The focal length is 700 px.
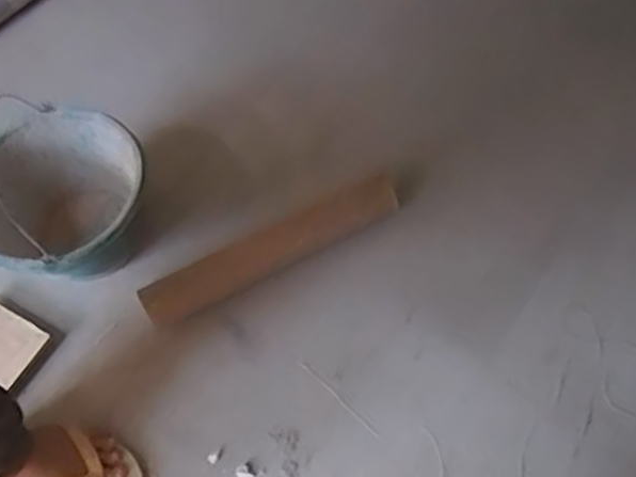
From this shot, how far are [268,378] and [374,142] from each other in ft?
1.499

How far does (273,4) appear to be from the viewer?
1392mm

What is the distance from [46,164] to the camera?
115.1 cm

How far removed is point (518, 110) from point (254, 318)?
27.62 inches

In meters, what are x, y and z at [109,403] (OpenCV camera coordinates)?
(-0.307, 0.243, 1.064)

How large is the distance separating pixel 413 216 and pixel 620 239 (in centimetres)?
29.6

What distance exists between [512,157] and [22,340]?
35.42 inches

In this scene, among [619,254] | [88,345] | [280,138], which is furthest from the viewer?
[280,138]

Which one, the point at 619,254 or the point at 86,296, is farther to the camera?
the point at 86,296

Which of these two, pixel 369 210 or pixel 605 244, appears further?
pixel 369 210

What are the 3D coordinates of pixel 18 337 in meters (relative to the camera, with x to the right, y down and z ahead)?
(-0.443, 0.146, 1.069)

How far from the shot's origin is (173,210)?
1.189 metres

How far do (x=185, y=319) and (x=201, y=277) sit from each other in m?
0.069

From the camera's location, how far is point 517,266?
3.371 feet

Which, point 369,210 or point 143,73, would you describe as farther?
point 143,73

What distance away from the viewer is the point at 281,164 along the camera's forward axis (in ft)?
4.091

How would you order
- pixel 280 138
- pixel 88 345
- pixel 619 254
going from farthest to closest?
pixel 280 138, pixel 88 345, pixel 619 254

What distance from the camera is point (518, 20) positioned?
1341 mm

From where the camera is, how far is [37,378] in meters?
1.069

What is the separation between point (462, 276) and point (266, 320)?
302mm

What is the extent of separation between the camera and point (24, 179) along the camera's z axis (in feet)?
3.777

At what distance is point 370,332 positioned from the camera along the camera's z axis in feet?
3.464

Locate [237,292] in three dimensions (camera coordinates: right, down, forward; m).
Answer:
(-0.124, 0.083, 1.099)
